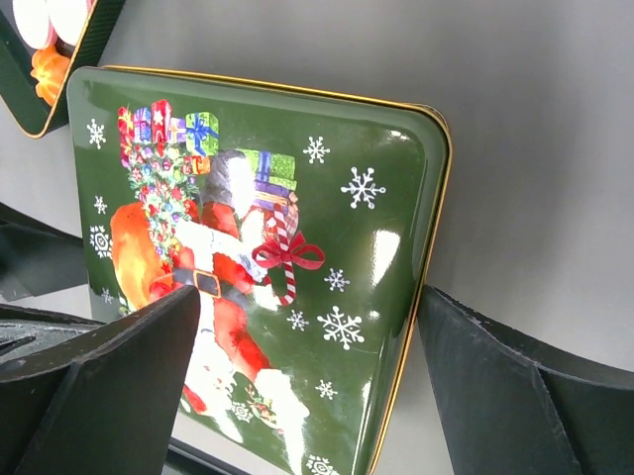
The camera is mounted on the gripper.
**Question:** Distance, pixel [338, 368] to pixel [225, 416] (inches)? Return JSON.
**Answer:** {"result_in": 2.9}

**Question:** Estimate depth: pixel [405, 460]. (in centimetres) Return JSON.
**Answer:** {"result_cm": 22.2}

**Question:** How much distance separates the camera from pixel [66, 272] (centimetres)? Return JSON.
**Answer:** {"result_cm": 23.4}

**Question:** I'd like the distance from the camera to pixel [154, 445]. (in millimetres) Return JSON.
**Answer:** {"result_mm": 107}

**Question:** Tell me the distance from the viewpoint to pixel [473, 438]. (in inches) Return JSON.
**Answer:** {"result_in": 3.8}

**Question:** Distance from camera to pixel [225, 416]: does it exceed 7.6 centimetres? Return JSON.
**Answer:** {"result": true}

